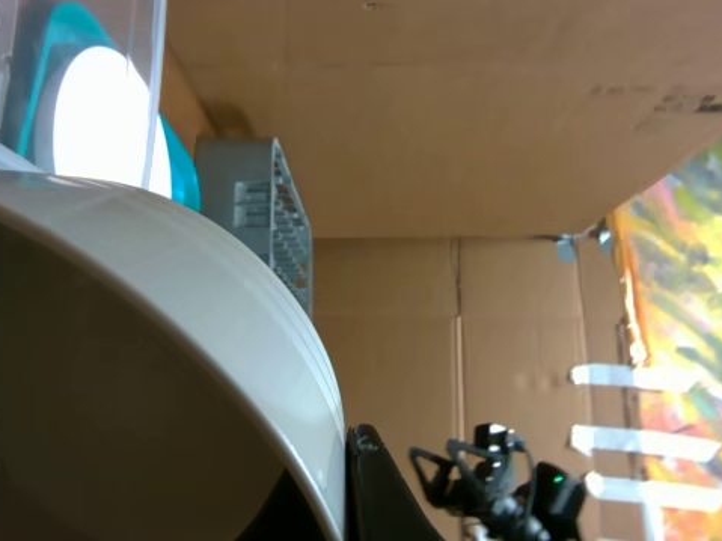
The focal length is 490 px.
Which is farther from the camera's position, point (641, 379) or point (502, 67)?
point (641, 379)

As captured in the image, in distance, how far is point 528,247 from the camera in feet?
4.16

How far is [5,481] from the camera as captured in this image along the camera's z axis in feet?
0.39

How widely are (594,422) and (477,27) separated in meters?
1.01

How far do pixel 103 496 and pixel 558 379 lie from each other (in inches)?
48.30

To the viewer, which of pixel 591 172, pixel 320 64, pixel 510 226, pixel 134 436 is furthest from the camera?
pixel 510 226

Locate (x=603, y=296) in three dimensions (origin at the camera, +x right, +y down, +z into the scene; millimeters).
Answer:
(611, 65, 1254)

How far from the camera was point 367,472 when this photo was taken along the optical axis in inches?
2.81

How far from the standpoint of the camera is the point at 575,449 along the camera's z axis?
1179 millimetres

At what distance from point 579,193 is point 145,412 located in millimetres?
1019

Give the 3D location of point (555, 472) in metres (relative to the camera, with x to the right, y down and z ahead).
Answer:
(0.268, 0.279, 0.684)

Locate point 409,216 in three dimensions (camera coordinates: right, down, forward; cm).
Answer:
(10.6, -12.1, 109.7)

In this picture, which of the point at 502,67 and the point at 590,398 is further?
the point at 590,398

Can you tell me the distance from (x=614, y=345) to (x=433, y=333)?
451 millimetres

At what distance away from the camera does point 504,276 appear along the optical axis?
4.103 ft

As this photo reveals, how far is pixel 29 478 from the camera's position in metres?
0.12

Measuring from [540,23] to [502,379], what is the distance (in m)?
0.86

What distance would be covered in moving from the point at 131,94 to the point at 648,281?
133.2cm

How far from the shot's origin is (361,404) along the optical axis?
116.9cm

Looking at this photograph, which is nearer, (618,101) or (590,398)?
(618,101)

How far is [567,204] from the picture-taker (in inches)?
41.24

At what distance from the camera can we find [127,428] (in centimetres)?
12.2

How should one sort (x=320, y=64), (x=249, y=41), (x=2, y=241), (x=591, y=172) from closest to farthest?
(x=2, y=241) → (x=249, y=41) → (x=320, y=64) → (x=591, y=172)
